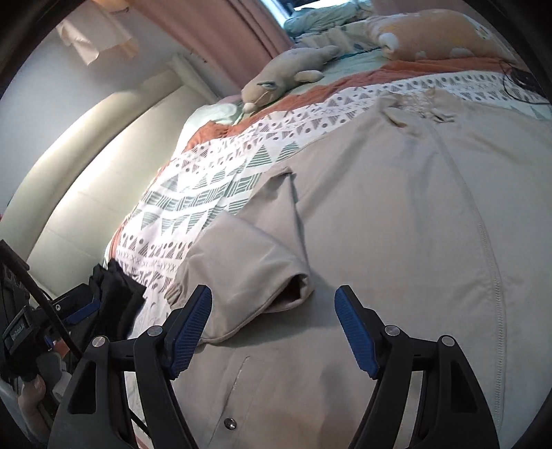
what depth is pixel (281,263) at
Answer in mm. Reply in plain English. Around 216 mm.
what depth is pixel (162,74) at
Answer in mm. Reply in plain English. Around 1053 mm.
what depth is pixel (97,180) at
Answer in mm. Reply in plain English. Around 680 mm.
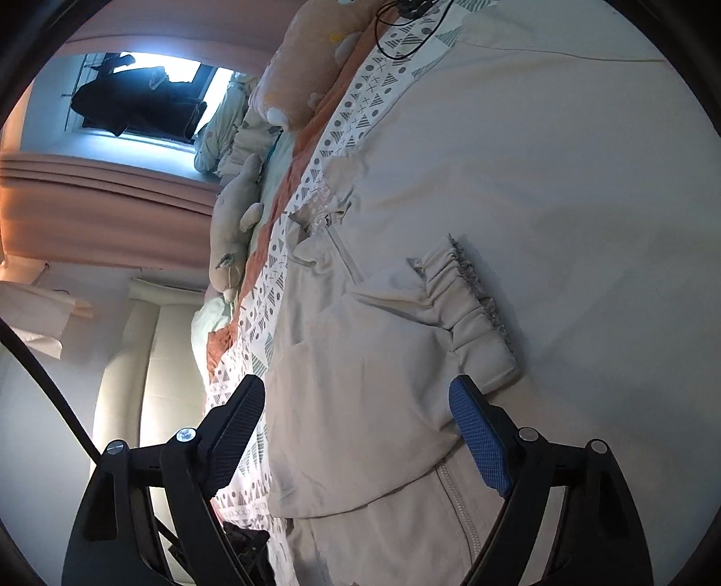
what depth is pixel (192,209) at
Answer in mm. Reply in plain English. Around 1227 mm.
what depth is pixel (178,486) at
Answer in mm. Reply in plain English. Around 46 mm.
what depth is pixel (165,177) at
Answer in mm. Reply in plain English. Around 1066 mm.
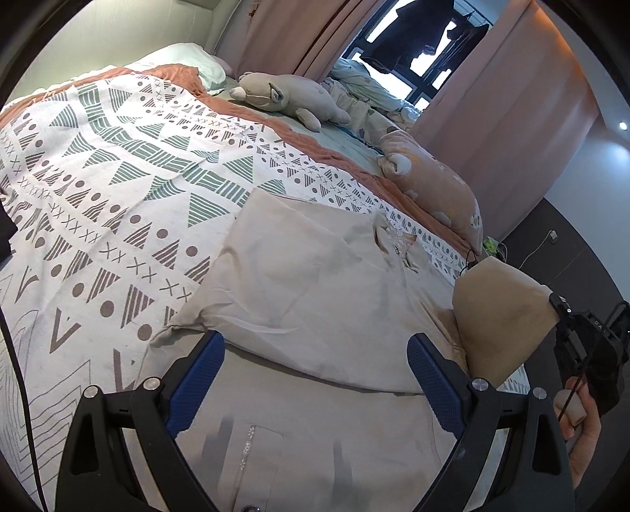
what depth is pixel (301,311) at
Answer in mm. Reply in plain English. Around 281 mm.
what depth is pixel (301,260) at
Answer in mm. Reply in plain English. Around 338 mm.
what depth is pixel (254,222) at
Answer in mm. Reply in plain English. Around 340 mm.
